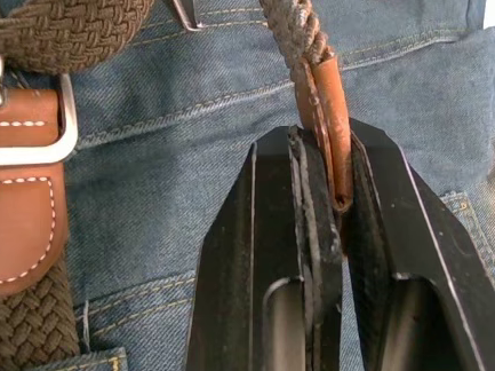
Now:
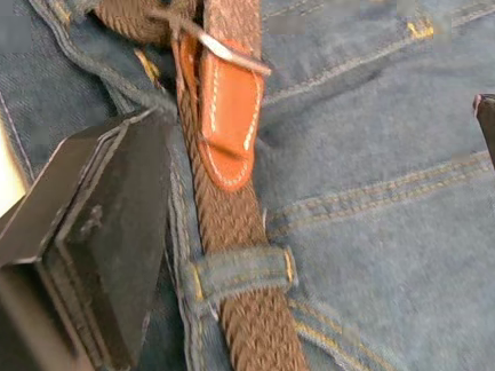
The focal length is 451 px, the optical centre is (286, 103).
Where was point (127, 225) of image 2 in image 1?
on the gripper
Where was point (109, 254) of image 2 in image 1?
on the gripper
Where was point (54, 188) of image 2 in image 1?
on the gripper
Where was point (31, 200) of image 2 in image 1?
on the gripper
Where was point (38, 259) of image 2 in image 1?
on the gripper
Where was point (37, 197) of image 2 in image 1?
on the gripper
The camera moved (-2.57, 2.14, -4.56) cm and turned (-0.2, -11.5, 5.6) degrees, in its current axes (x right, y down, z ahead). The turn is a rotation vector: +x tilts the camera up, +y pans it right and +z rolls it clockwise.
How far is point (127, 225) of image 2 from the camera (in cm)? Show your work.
Match in image 1: it moves with the camera, so can't triangulate
Depth ≈ 7.2 cm
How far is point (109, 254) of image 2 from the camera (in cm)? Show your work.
Match in image 1: it moves with the camera, so can't triangulate
Depth ≈ 6.5 cm
